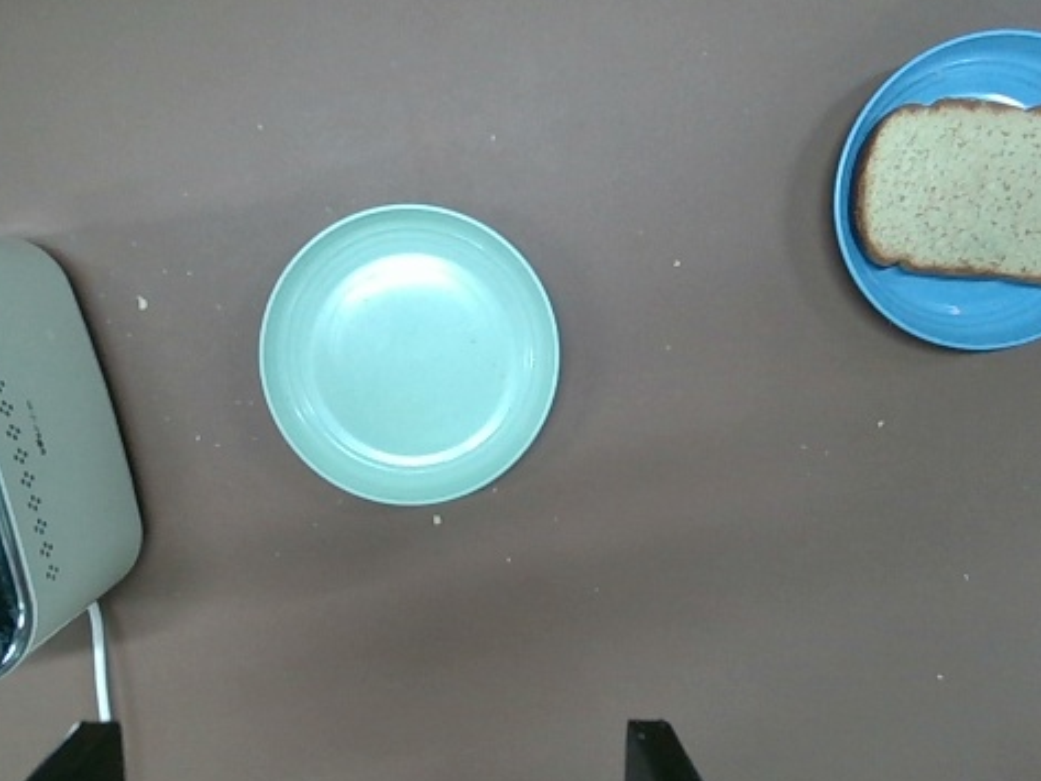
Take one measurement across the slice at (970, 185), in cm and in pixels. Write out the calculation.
Actual size ≈ 10.9 cm
Opposite edges: (961, 276), (979, 101)
Apparent size = √((979 - 961)² + (276 - 101)²) = 176 px
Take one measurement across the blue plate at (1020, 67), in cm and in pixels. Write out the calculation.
Actual size ≈ 19.7 cm
Opposite edges: (981, 34), (981, 348)
Apparent size = 348 - 34 = 314 px
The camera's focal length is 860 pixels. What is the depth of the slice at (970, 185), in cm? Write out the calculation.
Distance = focal length · actual size / apparent size = 860 · 10.9 / 176 = 53.3 cm
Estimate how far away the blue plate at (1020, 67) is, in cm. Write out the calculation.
Distance = focal length · actual size / apparent size = 860 · 19.7 / 314 = 54.0 cm
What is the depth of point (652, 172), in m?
0.565
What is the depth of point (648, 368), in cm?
58.3
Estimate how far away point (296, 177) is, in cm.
57.3
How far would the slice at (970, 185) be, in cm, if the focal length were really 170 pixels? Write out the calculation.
Distance = focal length · actual size / apparent size = 170 · 10.9 / 176 = 10.5 cm
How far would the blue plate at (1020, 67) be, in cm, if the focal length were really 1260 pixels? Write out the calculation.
Distance = focal length · actual size / apparent size = 1260 · 19.7 / 314 = 79.1 cm
